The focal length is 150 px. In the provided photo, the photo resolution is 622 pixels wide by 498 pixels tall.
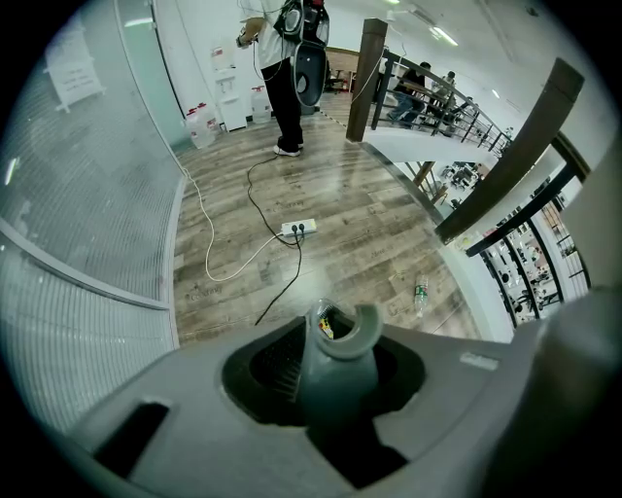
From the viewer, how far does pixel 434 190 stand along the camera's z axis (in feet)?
12.769

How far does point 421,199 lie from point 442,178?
654.0cm

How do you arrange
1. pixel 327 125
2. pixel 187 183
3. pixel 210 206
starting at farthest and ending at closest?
pixel 327 125 → pixel 187 183 → pixel 210 206

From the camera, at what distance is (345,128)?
174.4 cm

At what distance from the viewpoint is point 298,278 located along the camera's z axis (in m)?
0.790

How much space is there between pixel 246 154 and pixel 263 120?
1.071 m

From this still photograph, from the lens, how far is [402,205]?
107.1 cm

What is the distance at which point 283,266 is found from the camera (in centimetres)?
82.0

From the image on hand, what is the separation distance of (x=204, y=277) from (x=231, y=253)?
0.755 feet

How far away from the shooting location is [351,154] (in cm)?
138.7

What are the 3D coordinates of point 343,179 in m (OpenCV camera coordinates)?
(0.246, -0.575, 1.176)

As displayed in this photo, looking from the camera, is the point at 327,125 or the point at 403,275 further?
the point at 327,125

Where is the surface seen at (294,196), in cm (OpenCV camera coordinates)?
(-14.8, -37.4, 106.4)

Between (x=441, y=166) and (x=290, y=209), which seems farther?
(x=441, y=166)

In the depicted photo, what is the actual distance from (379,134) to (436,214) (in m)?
1.281

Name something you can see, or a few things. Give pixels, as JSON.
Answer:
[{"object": "grey dustpan handle", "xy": [340, 335]}]

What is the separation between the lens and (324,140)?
4.991 feet

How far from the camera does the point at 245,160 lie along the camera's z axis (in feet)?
4.282
